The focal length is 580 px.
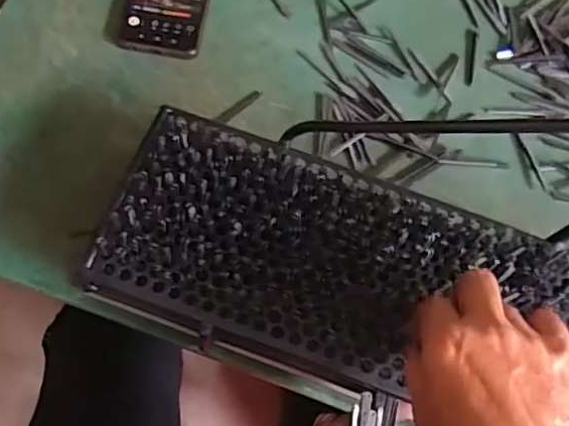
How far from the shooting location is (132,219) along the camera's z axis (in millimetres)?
379

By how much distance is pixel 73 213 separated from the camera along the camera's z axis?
1.529ft

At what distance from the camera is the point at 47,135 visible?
1.544 ft

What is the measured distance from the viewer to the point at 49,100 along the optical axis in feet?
1.585

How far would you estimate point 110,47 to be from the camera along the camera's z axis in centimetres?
51.9

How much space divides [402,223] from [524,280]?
0.086 meters

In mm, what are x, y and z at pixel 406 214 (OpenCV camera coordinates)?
(83, 1, 404)

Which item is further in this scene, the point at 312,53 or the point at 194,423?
the point at 194,423

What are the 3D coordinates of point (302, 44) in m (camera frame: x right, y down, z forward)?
(0.017, -0.160, 0.553)

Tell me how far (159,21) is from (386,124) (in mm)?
229

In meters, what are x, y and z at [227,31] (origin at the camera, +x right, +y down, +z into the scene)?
(-0.055, -0.171, 0.545)

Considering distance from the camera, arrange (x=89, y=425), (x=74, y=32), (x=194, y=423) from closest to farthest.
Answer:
(x=89, y=425), (x=74, y=32), (x=194, y=423)

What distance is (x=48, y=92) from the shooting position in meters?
0.486

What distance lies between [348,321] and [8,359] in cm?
81.4

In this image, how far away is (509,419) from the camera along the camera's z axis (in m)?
0.264

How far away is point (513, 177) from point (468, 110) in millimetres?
75

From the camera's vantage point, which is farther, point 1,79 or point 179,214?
point 1,79

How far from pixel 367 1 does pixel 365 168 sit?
0.631 feet

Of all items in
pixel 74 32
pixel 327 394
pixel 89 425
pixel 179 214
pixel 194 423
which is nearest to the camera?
pixel 179 214

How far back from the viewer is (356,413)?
363 millimetres

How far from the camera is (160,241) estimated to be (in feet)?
1.232

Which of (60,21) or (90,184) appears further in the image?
(60,21)

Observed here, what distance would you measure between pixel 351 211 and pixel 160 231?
0.422 ft
